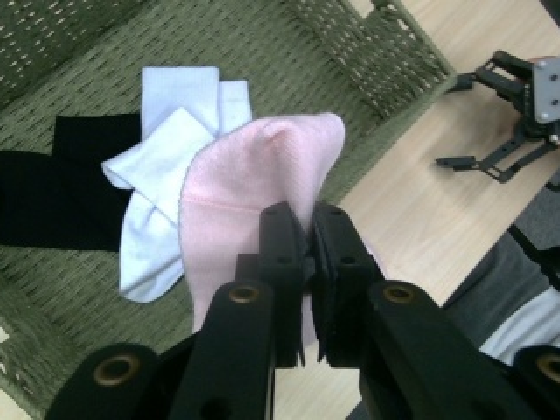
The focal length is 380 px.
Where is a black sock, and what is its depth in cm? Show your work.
Position in the image: (42, 198)
Opposite edges: (50, 247), (54, 126)
Size in the image = √((54 - 50)² + (247 - 126)²) = 121 px
Real size ≈ 10.4 cm
Distance = focal length · real size / size in the image = 380 · 10.4 / 121 = 32.7 cm
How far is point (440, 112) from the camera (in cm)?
43.3
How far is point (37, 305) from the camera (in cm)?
32.6
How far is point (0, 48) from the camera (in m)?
0.282
